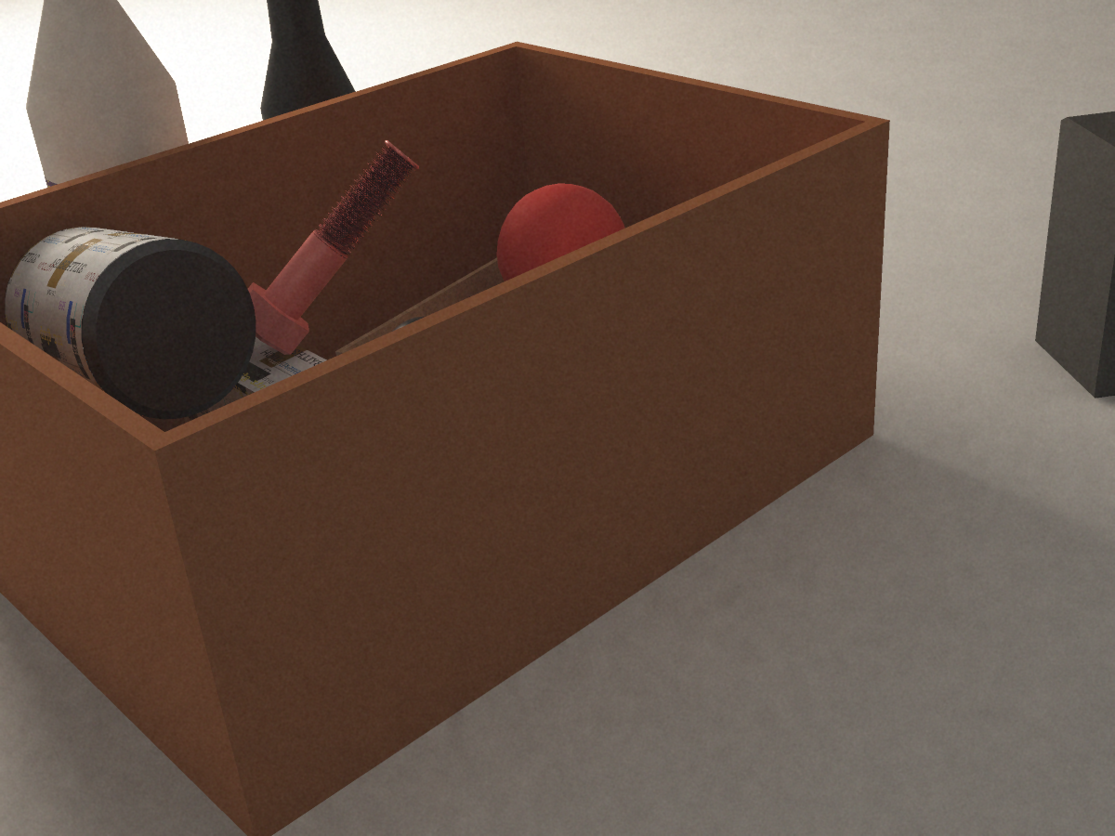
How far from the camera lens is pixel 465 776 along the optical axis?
51.8 centimetres

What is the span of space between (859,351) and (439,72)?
28.0 centimetres

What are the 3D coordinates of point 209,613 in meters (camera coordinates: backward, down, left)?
(-0.446, 0.064, 0.115)

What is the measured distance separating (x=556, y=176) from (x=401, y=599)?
37.2 centimetres

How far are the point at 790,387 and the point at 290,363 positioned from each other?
0.766 feet

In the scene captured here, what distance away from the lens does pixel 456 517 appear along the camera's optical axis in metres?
0.51

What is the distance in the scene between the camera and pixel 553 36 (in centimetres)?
146.2

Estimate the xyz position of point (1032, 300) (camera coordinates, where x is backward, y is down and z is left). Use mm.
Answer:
(-833, -72, -293)

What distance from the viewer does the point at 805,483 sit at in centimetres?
67.6

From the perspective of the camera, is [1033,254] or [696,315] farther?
[1033,254]

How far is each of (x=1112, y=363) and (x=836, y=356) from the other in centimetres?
16.6

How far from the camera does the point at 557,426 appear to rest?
535 mm

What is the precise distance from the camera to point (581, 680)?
0.56 meters

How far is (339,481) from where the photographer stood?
466 millimetres

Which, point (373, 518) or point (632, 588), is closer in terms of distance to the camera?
point (373, 518)

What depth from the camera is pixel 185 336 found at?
1.815 ft

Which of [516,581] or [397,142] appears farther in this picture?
[397,142]

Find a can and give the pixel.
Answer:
(136, 317)
